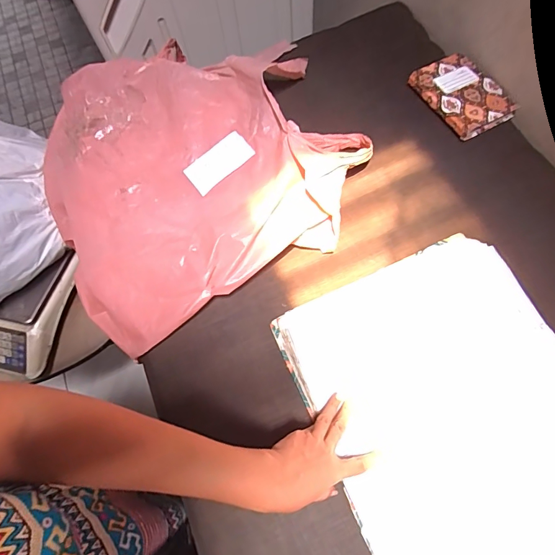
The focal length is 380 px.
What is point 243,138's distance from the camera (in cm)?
59.9

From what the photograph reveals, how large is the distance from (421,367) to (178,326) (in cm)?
32.9

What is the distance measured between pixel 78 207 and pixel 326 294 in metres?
0.446

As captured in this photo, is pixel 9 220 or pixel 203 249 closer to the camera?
pixel 203 249

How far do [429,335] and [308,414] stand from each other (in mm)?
191

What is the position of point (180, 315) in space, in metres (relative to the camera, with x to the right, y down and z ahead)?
(-0.131, 0.052, 0.518)

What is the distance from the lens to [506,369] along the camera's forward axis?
48.4 centimetres

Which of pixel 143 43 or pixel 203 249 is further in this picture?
pixel 143 43

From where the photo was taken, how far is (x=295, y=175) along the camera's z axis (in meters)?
0.531

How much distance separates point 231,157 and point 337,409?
0.396 m

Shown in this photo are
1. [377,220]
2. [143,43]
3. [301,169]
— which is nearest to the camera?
[301,169]

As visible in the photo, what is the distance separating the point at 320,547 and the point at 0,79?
252.7cm

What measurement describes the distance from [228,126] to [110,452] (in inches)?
19.58

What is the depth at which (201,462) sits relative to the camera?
329mm

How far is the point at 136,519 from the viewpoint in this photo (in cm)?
44.7

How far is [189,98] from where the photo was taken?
63.5 cm

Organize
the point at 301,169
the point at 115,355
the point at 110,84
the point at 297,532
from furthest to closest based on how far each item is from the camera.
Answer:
the point at 115,355, the point at 110,84, the point at 301,169, the point at 297,532

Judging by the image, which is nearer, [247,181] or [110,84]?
[247,181]

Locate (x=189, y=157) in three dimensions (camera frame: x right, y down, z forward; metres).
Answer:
(-0.140, -0.190, 0.610)

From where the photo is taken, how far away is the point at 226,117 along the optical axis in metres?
0.622

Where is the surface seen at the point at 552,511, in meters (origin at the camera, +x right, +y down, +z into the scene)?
(0.315, 0.267, 0.437)

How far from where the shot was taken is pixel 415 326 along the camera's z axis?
516 mm

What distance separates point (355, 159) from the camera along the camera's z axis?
1.864 ft
